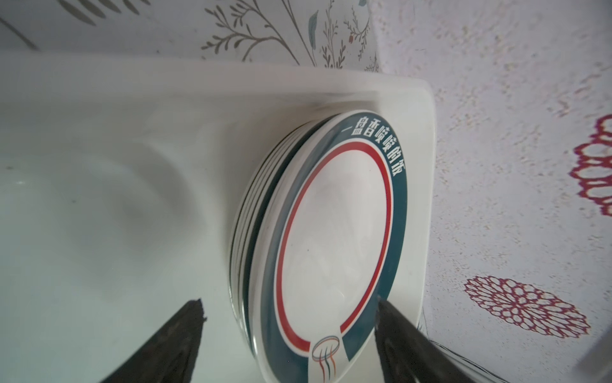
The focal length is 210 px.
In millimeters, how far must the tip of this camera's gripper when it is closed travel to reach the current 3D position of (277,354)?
43

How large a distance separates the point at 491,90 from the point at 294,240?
0.914 ft

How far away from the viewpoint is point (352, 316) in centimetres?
19.1

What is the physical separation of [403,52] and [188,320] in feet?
1.069

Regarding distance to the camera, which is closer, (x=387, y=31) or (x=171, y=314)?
(x=171, y=314)

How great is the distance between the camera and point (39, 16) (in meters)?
0.075

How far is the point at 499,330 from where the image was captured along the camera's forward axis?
521 mm

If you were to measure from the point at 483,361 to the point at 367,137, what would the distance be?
94.4 centimetres

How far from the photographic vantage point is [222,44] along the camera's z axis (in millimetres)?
121

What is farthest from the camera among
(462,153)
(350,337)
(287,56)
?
(462,153)

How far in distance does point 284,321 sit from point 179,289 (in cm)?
6.4

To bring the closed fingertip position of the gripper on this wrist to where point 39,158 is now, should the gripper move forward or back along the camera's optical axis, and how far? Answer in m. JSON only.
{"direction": "back", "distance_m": 0.017}

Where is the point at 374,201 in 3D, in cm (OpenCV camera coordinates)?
(7.4, 0.9, 18.4)

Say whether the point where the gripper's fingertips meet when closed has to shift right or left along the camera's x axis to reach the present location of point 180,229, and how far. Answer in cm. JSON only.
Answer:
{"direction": "left", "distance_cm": 5.7}

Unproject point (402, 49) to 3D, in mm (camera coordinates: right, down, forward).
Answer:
(140, -160, 260)

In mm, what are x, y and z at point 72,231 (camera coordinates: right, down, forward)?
(-88, 16, 87)

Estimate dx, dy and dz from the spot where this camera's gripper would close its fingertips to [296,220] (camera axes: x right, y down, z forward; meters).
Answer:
(0.006, -0.033, 0.040)

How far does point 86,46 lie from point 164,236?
8.2 centimetres

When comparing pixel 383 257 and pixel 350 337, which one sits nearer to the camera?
pixel 350 337

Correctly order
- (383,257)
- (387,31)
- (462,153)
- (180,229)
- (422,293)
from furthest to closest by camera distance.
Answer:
(462,153) → (387,31) → (422,293) → (383,257) → (180,229)

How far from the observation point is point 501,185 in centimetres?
29.8

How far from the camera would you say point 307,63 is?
16.7 centimetres

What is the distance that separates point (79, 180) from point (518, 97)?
0.371 m

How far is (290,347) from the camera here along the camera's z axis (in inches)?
5.32

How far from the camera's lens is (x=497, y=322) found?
506 mm

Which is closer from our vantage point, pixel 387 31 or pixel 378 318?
pixel 378 318

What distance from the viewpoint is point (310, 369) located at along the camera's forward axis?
5.74 inches
